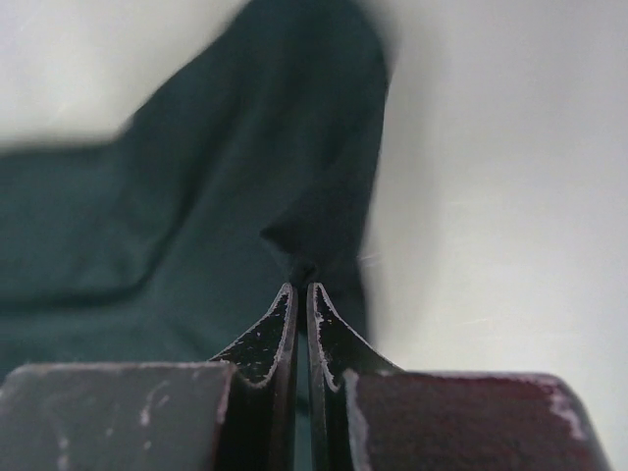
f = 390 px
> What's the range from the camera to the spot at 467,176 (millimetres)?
193 mm
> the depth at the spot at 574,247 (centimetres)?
19.7 cm
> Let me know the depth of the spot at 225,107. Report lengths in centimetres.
19.7 cm
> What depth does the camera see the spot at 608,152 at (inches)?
7.0 in
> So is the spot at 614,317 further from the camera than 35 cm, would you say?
no
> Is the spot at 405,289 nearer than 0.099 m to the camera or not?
no
